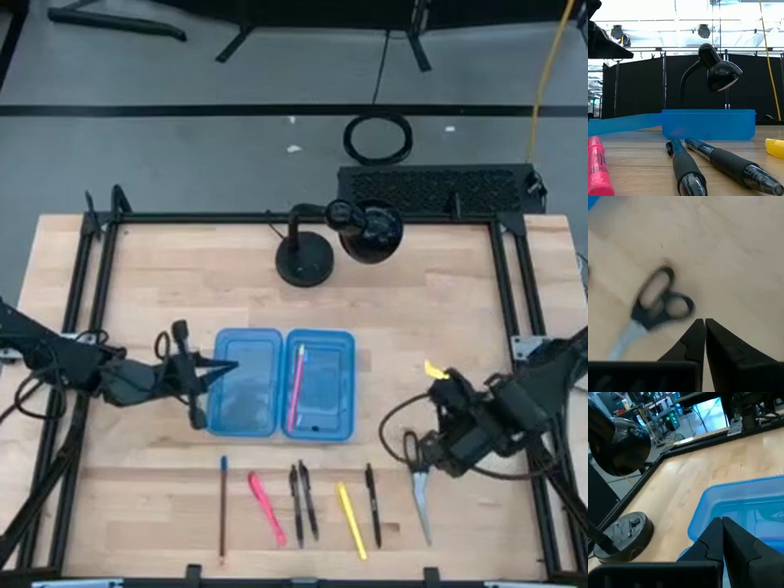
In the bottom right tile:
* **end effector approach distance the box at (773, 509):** 18 cm
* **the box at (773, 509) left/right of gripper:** right
